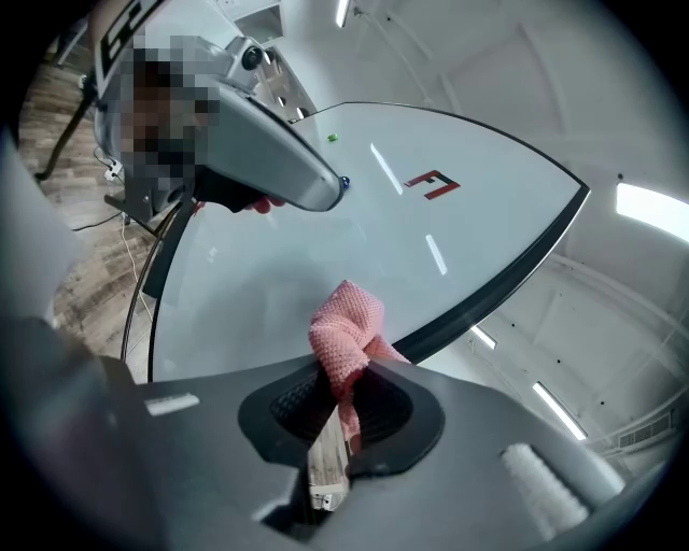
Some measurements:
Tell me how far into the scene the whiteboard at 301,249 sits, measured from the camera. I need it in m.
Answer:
It's roughly 0.18 metres from the lens.
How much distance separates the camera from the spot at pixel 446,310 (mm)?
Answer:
Maybe 111 millimetres.
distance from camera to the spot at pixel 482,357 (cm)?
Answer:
It's 274 centimetres away.
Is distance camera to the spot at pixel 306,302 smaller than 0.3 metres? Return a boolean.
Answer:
true
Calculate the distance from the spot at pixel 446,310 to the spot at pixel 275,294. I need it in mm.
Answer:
I get 159 millimetres.
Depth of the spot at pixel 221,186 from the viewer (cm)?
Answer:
About 10 centimetres from the camera.
